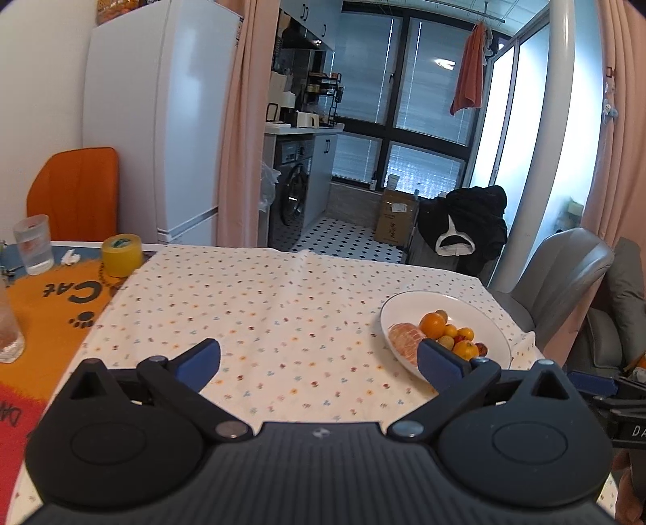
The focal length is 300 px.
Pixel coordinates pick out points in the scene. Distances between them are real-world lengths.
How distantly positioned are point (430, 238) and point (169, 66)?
120.4 centimetres

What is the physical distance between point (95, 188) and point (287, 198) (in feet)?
4.028

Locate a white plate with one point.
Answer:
(470, 310)

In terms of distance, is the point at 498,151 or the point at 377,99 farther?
the point at 377,99

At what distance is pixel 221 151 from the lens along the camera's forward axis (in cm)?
112.0

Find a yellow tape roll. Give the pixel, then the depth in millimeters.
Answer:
[121, 250], 429 millimeters

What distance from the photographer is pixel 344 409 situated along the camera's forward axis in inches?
11.93

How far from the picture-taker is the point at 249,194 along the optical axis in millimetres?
1304

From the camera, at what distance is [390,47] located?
2212 mm

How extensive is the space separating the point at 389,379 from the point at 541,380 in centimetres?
29.4

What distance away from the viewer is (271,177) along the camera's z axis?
1.500 meters

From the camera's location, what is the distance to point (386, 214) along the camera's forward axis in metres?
2.525

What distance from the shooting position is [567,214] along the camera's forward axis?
1.039 meters

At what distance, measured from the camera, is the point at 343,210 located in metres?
2.901

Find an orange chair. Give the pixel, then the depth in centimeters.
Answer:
(75, 194), 79.2 centimeters

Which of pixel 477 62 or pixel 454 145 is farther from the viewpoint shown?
pixel 454 145

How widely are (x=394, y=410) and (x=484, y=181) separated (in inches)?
87.27

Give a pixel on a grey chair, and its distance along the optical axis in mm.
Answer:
(557, 279), 948 mm

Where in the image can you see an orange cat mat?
(49, 307)

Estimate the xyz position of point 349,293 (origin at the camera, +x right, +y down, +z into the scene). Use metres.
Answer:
(0.049, 0.040, 0.507)

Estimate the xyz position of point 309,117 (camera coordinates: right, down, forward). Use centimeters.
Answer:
(-7.3, -105.7, 189.5)

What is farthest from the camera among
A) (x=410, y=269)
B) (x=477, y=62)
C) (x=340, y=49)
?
(x=340, y=49)
